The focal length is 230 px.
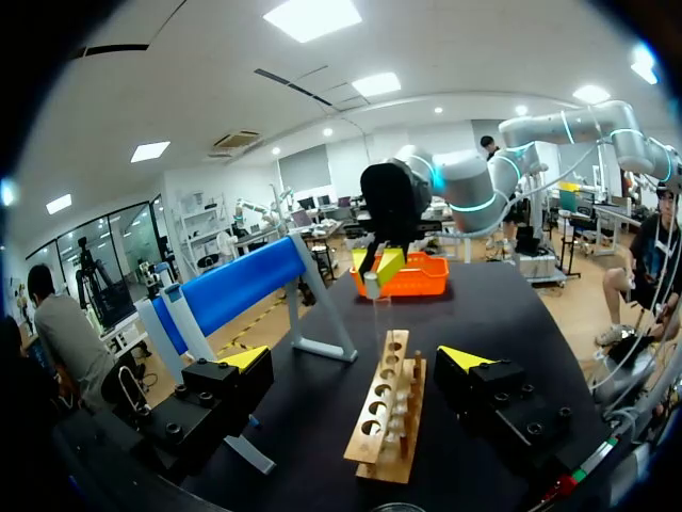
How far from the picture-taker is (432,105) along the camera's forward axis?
313.4 cm

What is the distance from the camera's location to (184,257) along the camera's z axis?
366.0 cm

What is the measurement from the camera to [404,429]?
8.58 inches

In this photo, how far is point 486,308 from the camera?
506 millimetres

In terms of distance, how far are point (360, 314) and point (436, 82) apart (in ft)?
11.61

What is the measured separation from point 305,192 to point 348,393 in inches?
242.78

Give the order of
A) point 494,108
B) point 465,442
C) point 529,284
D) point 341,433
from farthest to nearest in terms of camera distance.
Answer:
point 494,108, point 529,284, point 341,433, point 465,442

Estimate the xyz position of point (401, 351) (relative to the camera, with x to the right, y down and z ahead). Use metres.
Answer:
(0.077, 0.132, 0.331)

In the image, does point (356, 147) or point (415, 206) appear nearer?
point (415, 206)

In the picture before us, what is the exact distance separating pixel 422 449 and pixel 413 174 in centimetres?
40.7

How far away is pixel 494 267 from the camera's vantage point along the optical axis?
2.349 ft

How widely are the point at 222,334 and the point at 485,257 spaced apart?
338.6cm

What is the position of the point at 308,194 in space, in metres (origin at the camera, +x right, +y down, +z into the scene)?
(-1.197, -1.983, 5.930)

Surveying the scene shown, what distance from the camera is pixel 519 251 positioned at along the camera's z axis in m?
1.83

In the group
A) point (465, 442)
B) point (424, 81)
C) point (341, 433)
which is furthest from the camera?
point (424, 81)

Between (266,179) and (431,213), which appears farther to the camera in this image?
(266,179)

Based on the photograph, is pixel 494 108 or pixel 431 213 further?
pixel 494 108

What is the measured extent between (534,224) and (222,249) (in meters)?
3.80

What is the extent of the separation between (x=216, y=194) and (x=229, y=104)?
279.0 cm

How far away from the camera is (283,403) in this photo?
353mm

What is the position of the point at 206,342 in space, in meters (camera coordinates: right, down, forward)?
(-0.160, 0.084, 0.201)

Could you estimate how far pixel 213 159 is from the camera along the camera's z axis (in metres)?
3.83

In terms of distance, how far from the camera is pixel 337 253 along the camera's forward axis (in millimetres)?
4177
